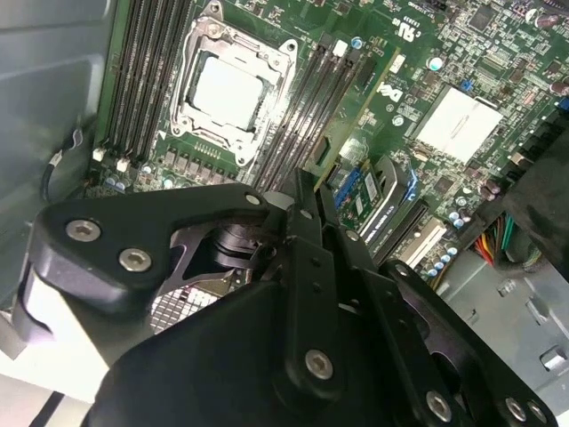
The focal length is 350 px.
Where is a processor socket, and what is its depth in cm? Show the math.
Location: (234, 82)
Opposite edges: (202, 137), (251, 36)
Span in the image = √((251 − 202)² + (137 − 36)²) = 112 px
Actual span ≈ 8.2 cm
Distance = focal length × actual span ÷ span in the image = 350 × 8.2 ÷ 112 = 25.6 cm
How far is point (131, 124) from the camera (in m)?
0.28
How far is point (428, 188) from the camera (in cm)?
28.5
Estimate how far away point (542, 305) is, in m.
0.22
